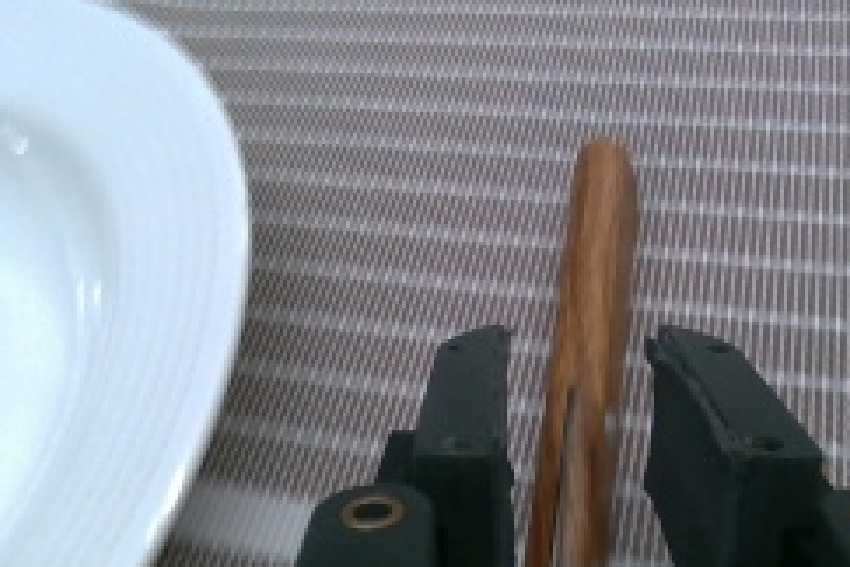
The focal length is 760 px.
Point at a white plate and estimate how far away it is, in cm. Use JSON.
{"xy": [15, 218], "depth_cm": 17.0}
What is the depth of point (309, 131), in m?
0.188
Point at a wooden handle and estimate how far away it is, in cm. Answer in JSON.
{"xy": [592, 323], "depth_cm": 12.4}
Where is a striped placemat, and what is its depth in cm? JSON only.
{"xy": [418, 96], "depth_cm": 18.9}
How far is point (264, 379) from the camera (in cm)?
15.2
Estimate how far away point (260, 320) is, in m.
0.160
